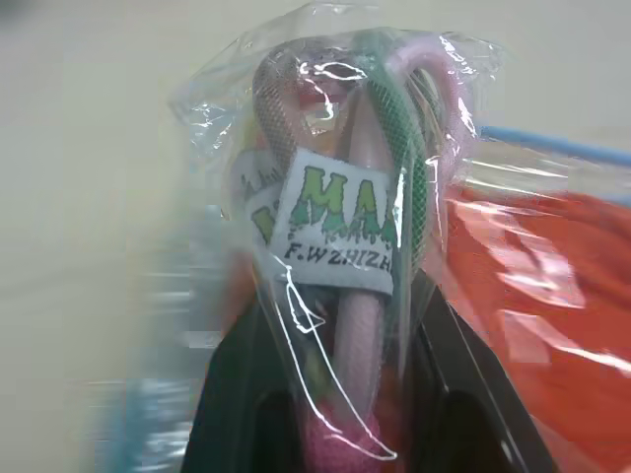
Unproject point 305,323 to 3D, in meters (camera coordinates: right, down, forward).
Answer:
(-0.002, 0.014, 0.062)

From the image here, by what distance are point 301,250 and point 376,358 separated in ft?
0.070

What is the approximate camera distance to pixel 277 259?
63 mm

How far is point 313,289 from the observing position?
0.063 metres

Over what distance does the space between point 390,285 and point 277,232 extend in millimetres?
20

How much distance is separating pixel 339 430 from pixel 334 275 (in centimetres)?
2.5

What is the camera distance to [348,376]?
0.062 meters

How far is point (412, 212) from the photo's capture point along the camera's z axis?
2.63 inches

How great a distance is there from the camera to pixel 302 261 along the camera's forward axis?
0.207ft

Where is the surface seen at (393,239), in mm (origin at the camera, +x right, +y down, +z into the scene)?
(13, 0, 64)

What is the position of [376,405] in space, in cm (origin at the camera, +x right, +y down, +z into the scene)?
(1.0, 2.7, 6.3)

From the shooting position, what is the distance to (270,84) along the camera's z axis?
0.083 metres

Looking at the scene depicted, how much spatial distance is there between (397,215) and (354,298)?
1.6 centimetres

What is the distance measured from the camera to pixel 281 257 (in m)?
0.063

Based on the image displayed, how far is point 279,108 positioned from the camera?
0.079 metres

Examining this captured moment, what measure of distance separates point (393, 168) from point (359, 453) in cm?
4.7

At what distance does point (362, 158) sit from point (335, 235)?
16 mm

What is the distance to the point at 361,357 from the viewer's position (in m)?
0.062
